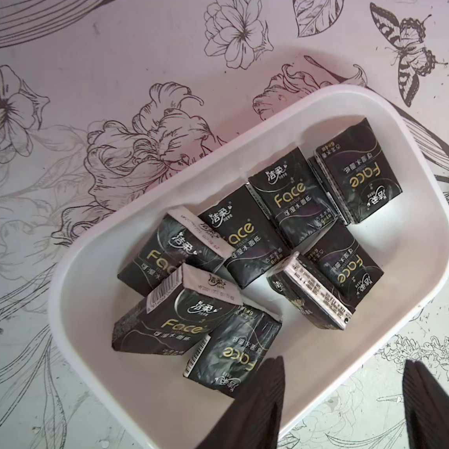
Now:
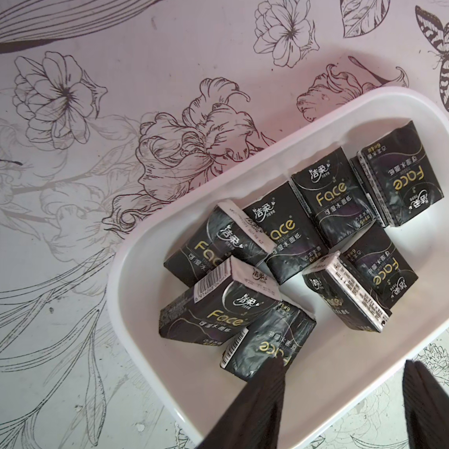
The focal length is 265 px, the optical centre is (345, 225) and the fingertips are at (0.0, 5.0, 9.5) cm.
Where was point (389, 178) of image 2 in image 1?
[345, 176]
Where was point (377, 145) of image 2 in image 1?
[331, 144]
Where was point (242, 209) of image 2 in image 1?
[198, 215]
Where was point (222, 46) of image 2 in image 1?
[171, 50]
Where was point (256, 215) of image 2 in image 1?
[212, 221]
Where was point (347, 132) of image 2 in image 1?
[303, 132]
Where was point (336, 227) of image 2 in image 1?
[296, 227]
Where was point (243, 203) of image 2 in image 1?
[199, 209]
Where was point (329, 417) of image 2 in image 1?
[294, 417]
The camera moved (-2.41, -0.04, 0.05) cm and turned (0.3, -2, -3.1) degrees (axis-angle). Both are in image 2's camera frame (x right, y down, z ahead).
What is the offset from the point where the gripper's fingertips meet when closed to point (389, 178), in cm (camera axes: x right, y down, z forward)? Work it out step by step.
Same point in image 1: (345, 176)
Lens distortion: small
Without the rotation = (345, 176) rotated by (-0.3, 2, 3.1) degrees = (357, 178)
Parallax in x = 357 - 389 = -32 px
Pixels from centre = 357 - 345 = 12 px
Depth = (focal length · move right - pixels from centre · move ahead) / parallax = (265 · (-2.41) - 12 · 0.05) / (-32) = (-638.65 - 0.6) / (-32) = -639.25 / (-32) = 20.0 cm
Right of the camera ≈ 3.3 cm
Down from the camera ≈ -3.3 cm
From the fingertips = (right, down, depth) - fingertips = (3.3, -3.3, 20.0) - (0.0, 5.0, 9.5) = (3.3, -8.3, 10.5) cm
Would closing now pinch that exact spot? no
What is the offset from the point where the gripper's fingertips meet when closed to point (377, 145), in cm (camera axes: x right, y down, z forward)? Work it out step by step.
Same point in image 1: (331, 144)
Lens distortion: small
Without the rotation = (331, 144) rotated by (-0.3, 2, 3.1) degrees = (345, 145)
Parallax in x = 345 - 377 = -32 px
Pixels from centre = 345 - 345 = 0 px
Depth = (focal length · move right - pixels from centre · move ahead) / parallax = (265 · (-2.41) - 0 · 0.05) / (-32) = (-638.65 - 0) / (-32) = -638.65 / (-32) = 20.0 cm
Right of the camera ≈ 2.5 cm
Down from the camera ≈ -5.7 cm
From the fingertips = (right, down, depth) - fingertips = (2.5, -5.7, 20.0) - (0.0, 5.0, 9.5) = (2.5, -10.7, 10.5) cm
Would closing now pinch that exact spot? no
